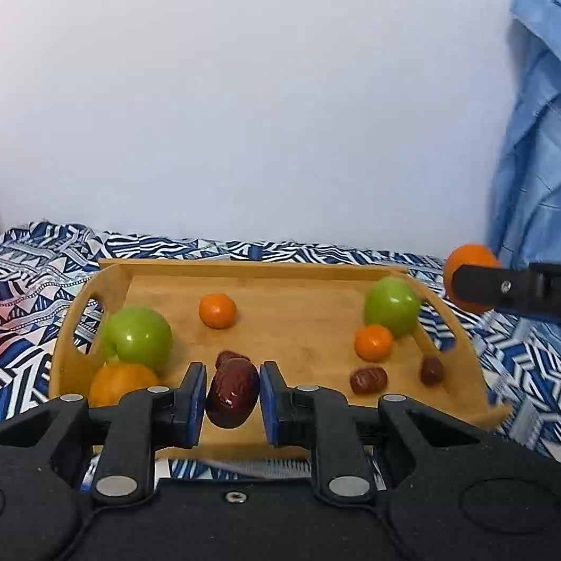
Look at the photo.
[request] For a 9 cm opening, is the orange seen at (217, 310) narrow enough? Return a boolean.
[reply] True
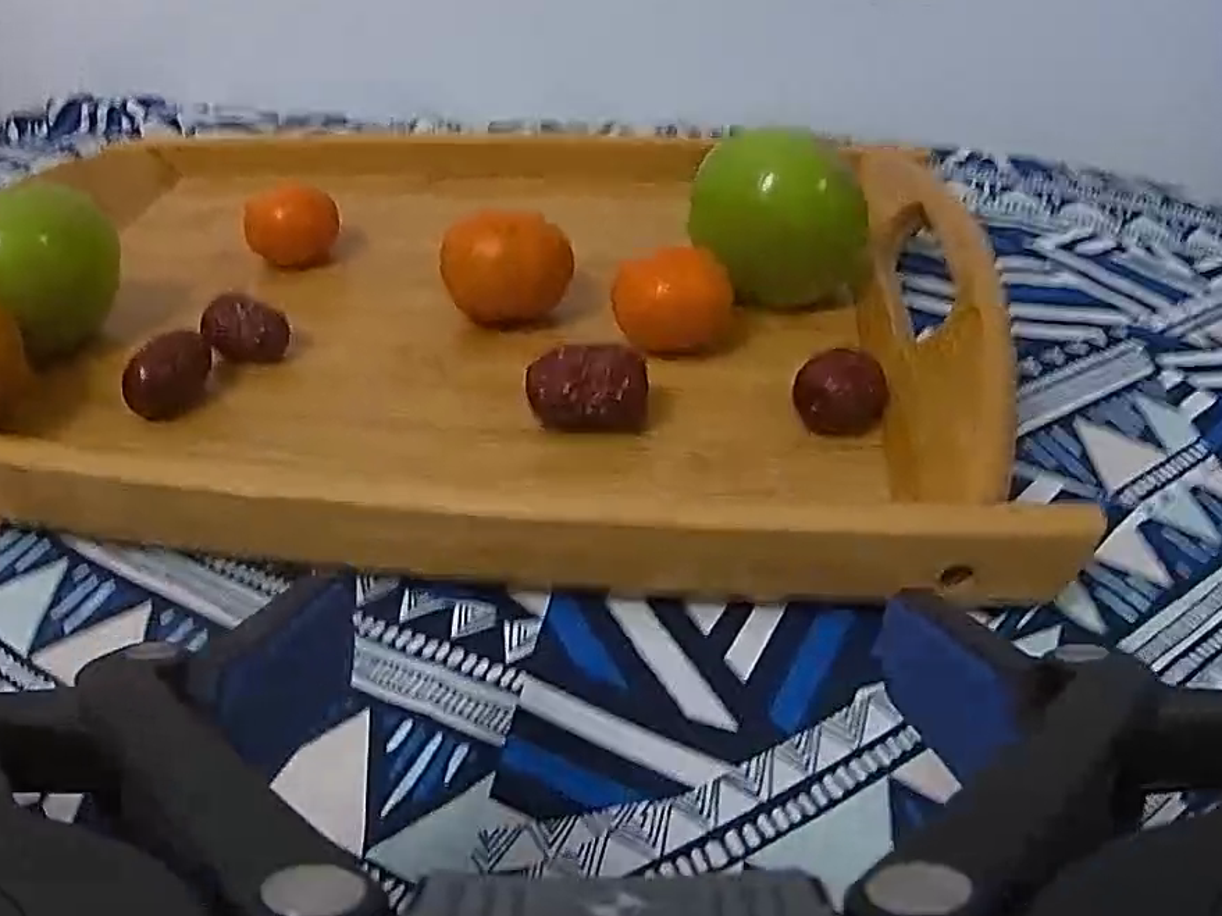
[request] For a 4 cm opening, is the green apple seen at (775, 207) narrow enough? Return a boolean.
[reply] False
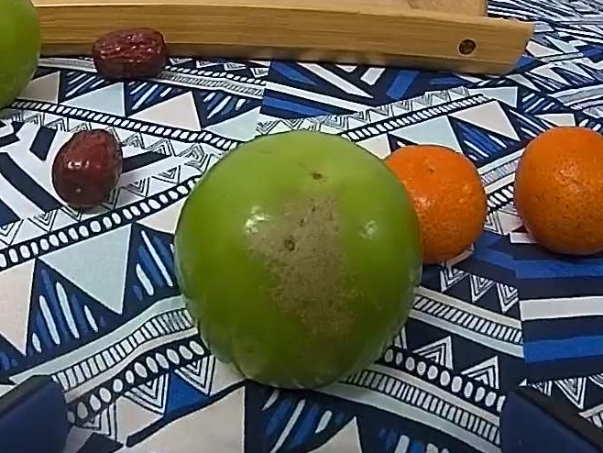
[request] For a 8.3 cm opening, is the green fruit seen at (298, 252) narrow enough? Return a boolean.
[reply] True
